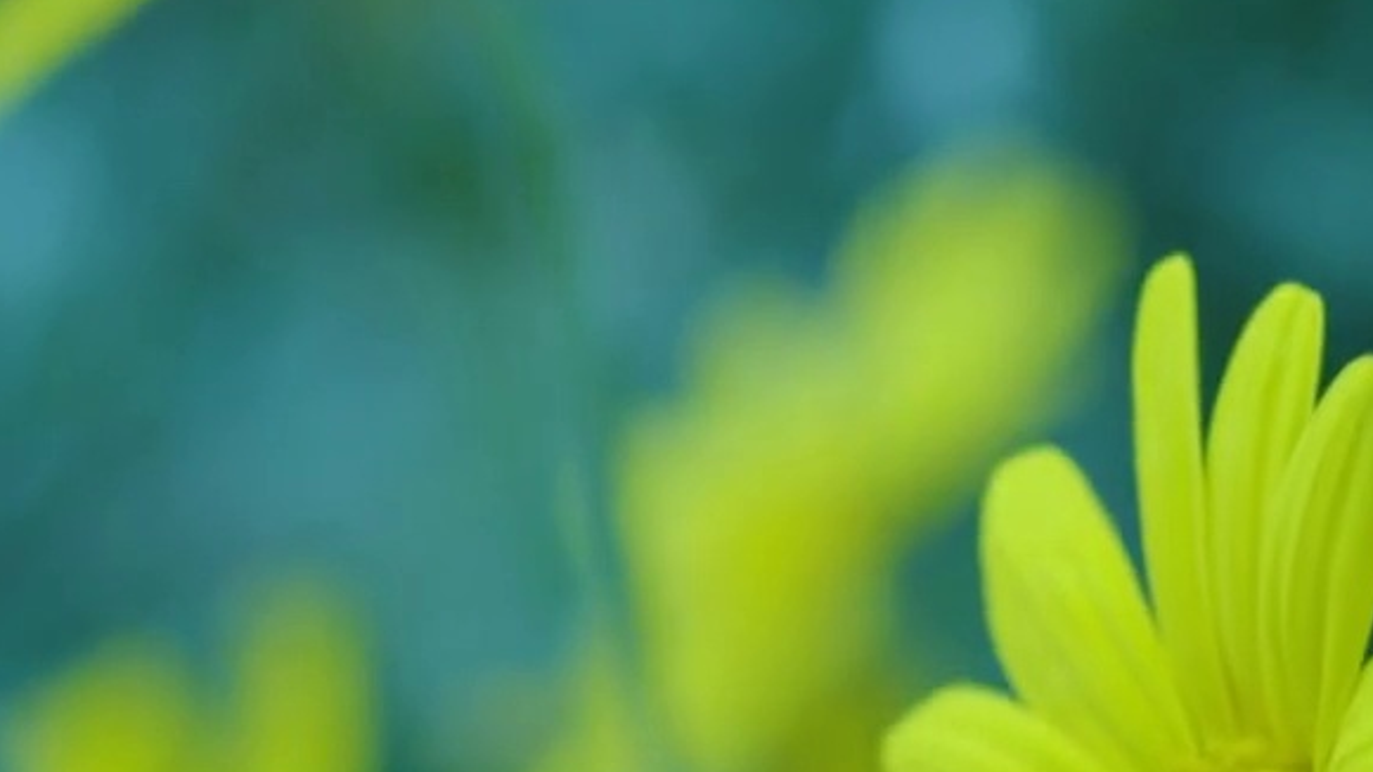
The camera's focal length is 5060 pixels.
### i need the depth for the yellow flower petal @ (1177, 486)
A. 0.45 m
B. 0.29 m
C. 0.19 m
C.

